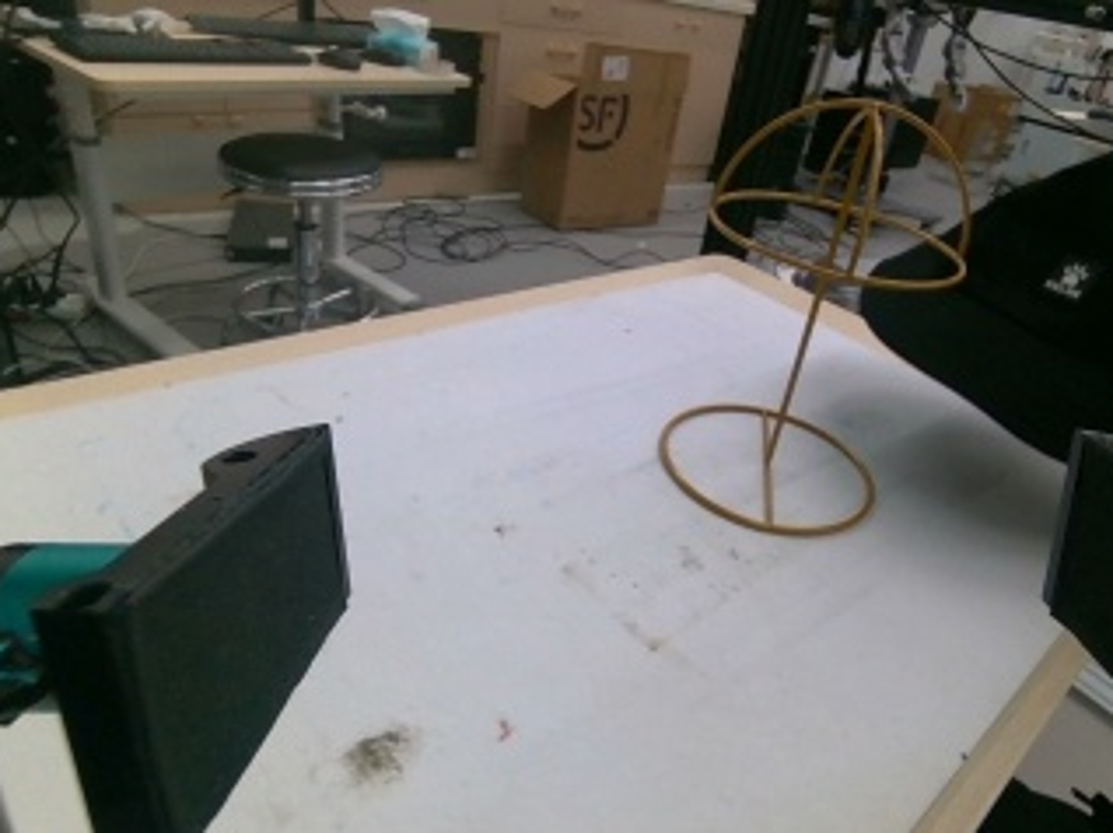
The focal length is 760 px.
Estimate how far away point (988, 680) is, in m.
0.419
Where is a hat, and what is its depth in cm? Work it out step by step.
Position in the image: (1076, 337)
Opposite edges: (1050, 452), (1077, 167)
Size in the image = sqrt((1077 - 1050)^2 + (452 - 167)^2) = 286 px
Actual size: about 18.7 cm
Depth = focal length * actual size / size in the image = 760 * 18.7 / 286 = 49.7 cm
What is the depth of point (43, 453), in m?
0.445
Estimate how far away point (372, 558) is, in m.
0.419
